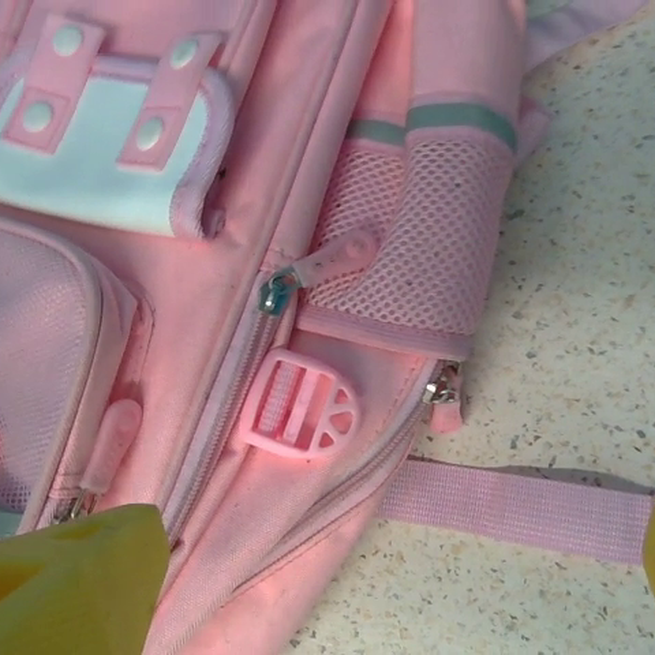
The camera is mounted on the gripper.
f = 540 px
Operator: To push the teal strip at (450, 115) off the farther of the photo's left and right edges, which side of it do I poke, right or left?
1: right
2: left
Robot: 1: right
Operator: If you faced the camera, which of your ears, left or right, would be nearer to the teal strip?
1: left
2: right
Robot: 1: left
